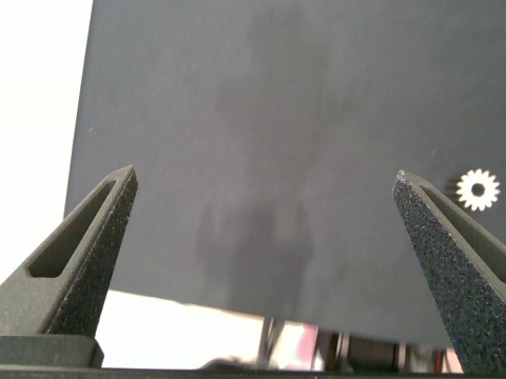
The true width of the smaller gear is 4.2 centimetres.
